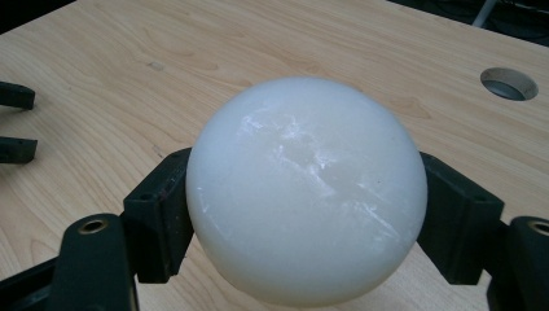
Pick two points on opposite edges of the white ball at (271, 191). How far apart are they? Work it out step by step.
Real size ≈ 6.2 cm
Edge pixels: (187, 191), (426, 191)
Size in pixels = 426 − 187 = 239 px
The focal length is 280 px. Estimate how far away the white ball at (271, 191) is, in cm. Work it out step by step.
Depth = focal length × real size / size in pixels = 280 × 6.2 / 239 = 7.3 cm
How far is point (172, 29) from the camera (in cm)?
36.4
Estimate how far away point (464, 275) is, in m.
0.072
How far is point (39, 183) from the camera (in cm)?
23.5
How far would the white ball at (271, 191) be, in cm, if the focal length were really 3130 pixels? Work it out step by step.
Depth = focal length × real size / size in pixels = 3130 × 6.2 / 239 = 81.2 cm
